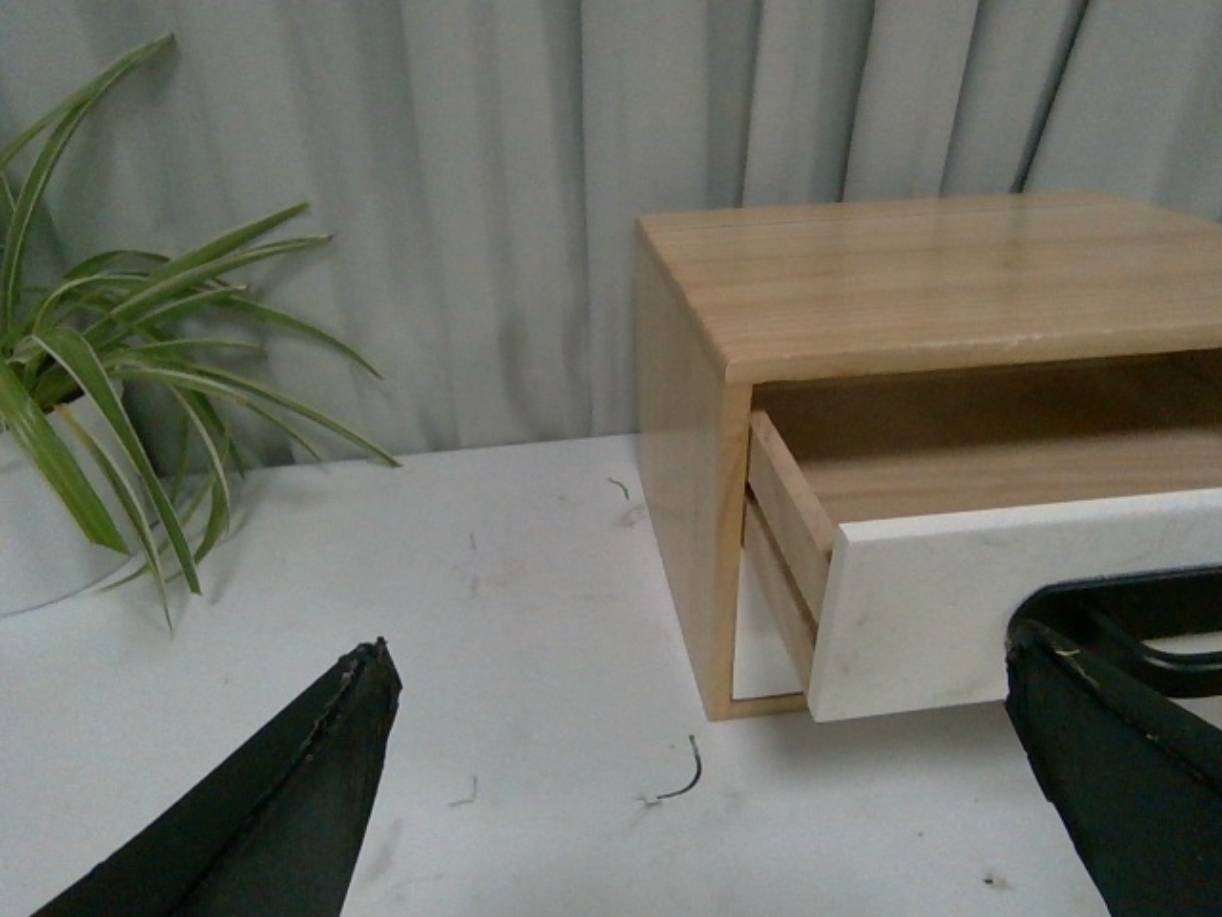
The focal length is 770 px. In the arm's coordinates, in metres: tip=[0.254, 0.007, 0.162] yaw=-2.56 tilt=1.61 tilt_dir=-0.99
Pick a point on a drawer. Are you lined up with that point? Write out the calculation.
Drawer: pixel (917, 604)
Going straight down, the gripper lands: below the image
Error right in the image ≈ 0.087 m
Error up in the image ≈ 0.105 m
Image right, in the arm's axes = (cos(yaw), sin(yaw)) = (cos(-2.56), sin(-2.56)) = (-0.836, -0.549)
Image up, in the arm's axes = (-sin(yaw), cos(yaw)) = (0.549, -0.836)
Move = error right × image right + error up × image up = 0.087 × (-0.836, -0.549) + 0.105 × (0.549, -0.836) = (-0.015, -0.136) m
Goal = tip + move = (0.254, 0.007) + (-0.015, -0.136) = (0.239, -0.129) m
Distance to move = √((-0.015)² + (-0.136)²) = 0.137 m
Lined up (within 0.02 m)? 0.137 ≥ 0.02, so no
